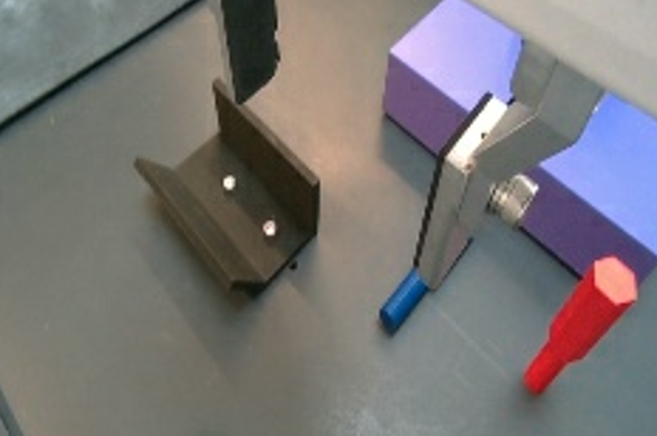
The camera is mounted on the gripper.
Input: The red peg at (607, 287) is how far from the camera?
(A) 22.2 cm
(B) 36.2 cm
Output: A
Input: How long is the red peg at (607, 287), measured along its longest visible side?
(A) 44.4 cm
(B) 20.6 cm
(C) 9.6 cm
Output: C
